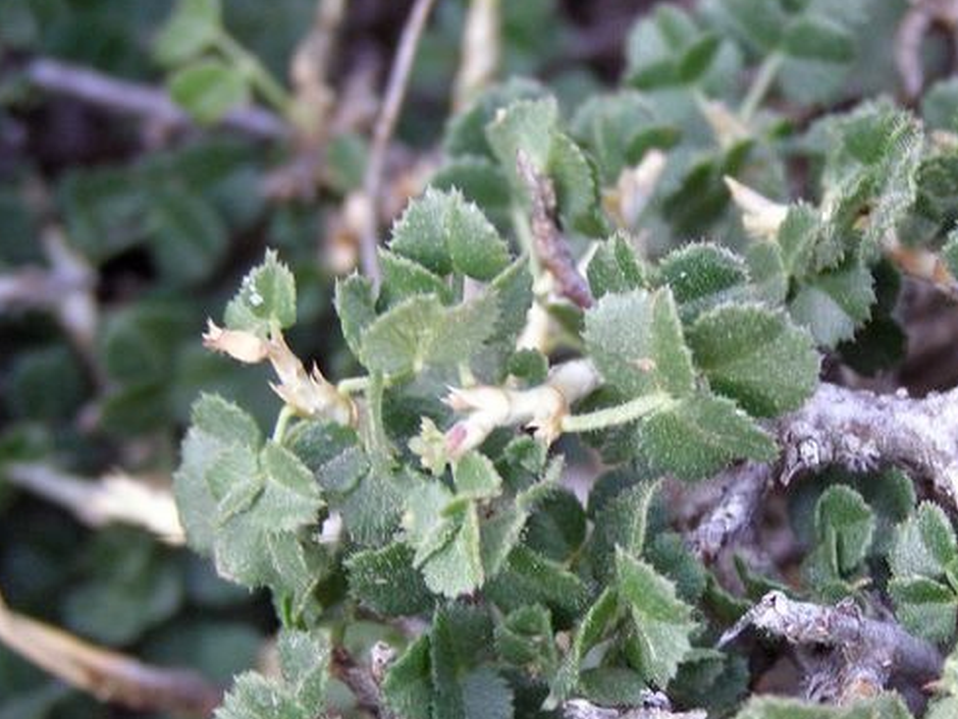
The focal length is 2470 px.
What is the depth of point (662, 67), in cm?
22.4
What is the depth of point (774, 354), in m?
0.174
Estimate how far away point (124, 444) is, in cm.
25.9
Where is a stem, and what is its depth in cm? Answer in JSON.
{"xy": [619, 413], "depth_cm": 17.5}
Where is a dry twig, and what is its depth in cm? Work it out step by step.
Position in the image: (142, 101)
Endpoints: (28, 73), (287, 134)
Size in the image = √((287 - 28)² + (134 - 73)²) = 266 px
Real size ≈ 2.9 cm
Depth = focal length · real size / size in the image = 2470 · 2.9 / 266 = 26.9 cm
